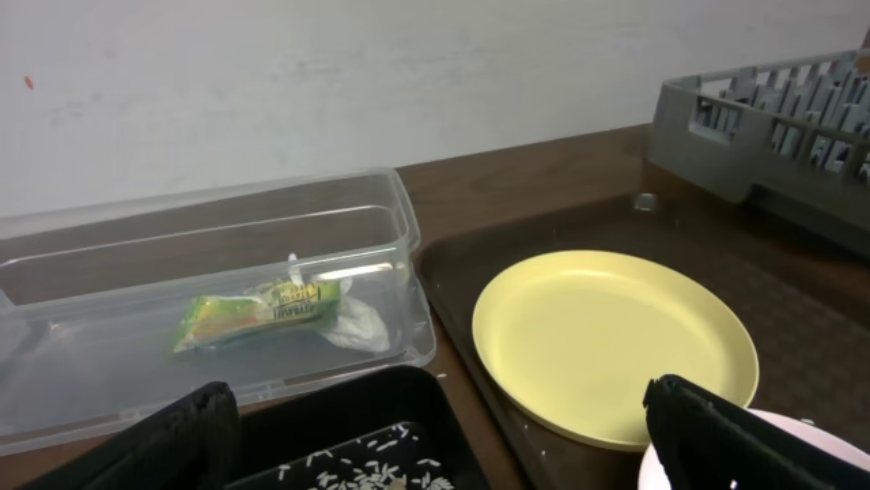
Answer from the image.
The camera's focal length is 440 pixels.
Relative to my fingers, the green-yellow wrapper located at [276, 305] is on my left.
Measured against the yellow plate located at [593, 321] and the brown tray located at [810, 340], the gripper tips sit closer to the yellow plate.
The remaining forward travel before the fingers are even with the green-yellow wrapper located at [276, 305] is 202 mm.
